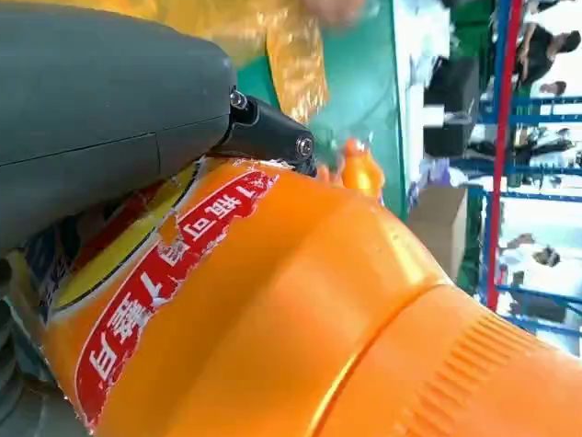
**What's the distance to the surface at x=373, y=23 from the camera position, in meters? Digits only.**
0.67

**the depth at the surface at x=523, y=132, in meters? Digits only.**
3.15

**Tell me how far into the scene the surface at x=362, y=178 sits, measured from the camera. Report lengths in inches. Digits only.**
22

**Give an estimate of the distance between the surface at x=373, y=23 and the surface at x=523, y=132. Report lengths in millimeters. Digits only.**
3028

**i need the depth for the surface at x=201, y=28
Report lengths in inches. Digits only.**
14

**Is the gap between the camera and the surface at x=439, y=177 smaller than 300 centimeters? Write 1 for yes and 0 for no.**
1

